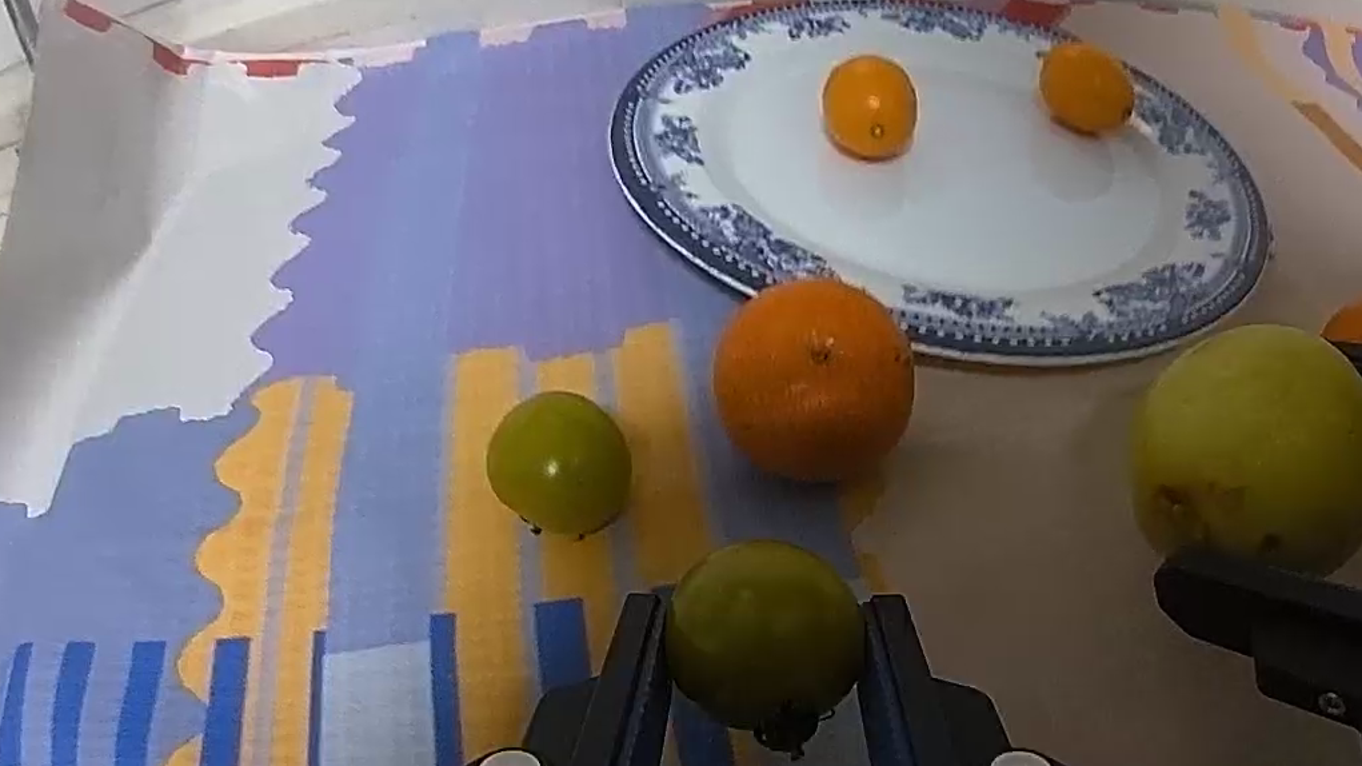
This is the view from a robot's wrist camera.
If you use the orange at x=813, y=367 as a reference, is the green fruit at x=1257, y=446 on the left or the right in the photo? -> right
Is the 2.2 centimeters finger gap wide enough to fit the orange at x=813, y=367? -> nope
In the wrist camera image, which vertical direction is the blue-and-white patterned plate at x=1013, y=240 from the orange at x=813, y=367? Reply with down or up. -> up
